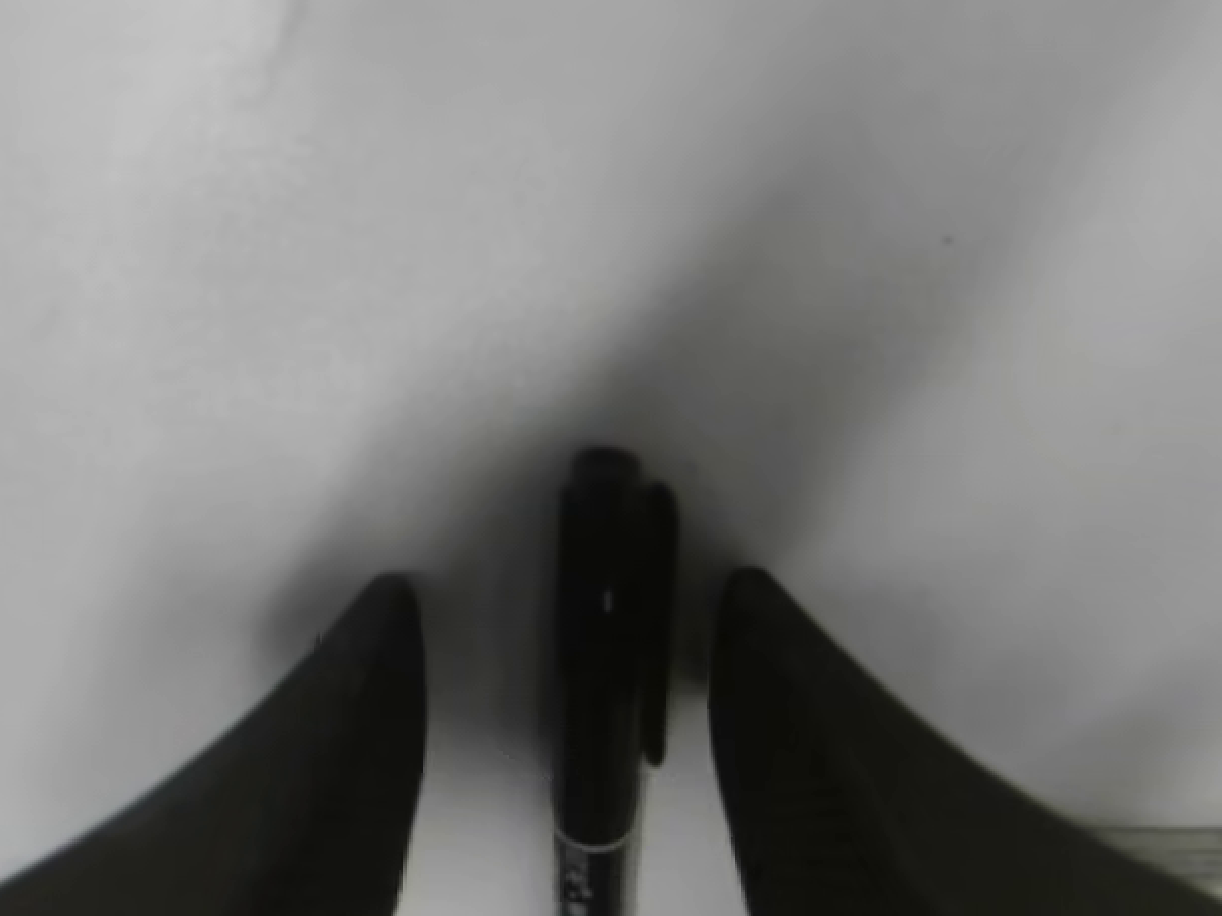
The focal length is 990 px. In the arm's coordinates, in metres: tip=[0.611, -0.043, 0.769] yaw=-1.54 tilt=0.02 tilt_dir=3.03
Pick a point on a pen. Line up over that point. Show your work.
Pen: pixel (602, 683)
Going straight down, the gripper lands at: (572, 653)
Offset right in the picture ≈ 0.003 m
Offset up in the picture ≈ 0.001 m
Picture right, in the arm's axes = (cos(yaw), sin(yaw)) = (cos(-1.54), sin(-1.54)) = (0.031, -1.000)
Picture up, in the arm's axes = (-sin(yaw), cos(yaw)) = (1.000, 0.031)
Move = offset right × picture right + offset up × picture up = 0.003 × (0.031, -1.000) + 0.001 × (1.000, 0.031) = (0.001, -0.003) m
Goal = tip + move = (0.611, -0.043) + (0.001, -0.003) = (0.612, -0.046) m
Distance to move = √(0.001² + (-0.003)²) = 0.003 m
Lined up before the move (within 0.02 m)? 0.003 < 0.02, so yes
